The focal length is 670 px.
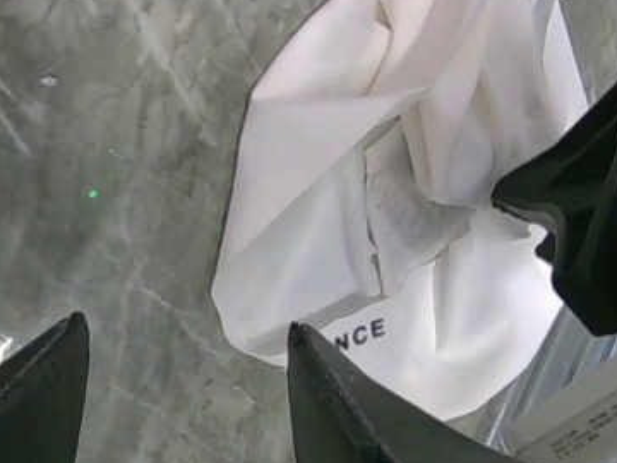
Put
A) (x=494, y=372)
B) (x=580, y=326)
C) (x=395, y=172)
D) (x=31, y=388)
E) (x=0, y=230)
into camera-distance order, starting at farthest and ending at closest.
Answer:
1. (x=580, y=326)
2. (x=494, y=372)
3. (x=395, y=172)
4. (x=0, y=230)
5. (x=31, y=388)

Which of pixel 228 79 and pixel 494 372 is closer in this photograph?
pixel 228 79

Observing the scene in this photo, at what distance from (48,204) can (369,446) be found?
0.480ft

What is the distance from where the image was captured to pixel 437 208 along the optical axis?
0.907ft

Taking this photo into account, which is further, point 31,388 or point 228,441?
point 228,441

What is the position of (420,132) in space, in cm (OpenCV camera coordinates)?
(4.2, -3.7, 26.5)

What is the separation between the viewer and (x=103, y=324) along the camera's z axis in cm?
21.1

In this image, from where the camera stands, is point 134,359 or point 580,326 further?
point 580,326

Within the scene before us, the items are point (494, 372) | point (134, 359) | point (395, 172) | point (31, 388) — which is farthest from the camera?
point (494, 372)

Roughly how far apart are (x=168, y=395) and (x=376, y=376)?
0.091 metres

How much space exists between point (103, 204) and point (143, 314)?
40 millimetres

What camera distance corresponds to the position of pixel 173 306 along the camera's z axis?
226 mm

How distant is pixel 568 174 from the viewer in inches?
9.52

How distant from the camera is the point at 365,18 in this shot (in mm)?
257

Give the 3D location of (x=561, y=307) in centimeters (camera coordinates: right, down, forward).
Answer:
(12.1, 3.7, 34.1)

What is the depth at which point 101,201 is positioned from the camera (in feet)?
0.675

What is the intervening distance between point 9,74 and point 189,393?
12.2cm

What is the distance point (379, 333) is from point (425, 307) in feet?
0.101

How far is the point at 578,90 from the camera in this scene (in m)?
0.326

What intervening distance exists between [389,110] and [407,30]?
0.128 ft

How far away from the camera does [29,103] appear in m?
0.189

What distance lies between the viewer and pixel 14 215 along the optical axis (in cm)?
18.9

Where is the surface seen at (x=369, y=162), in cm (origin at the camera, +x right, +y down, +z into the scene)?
(2.3, -2.7, 26.6)
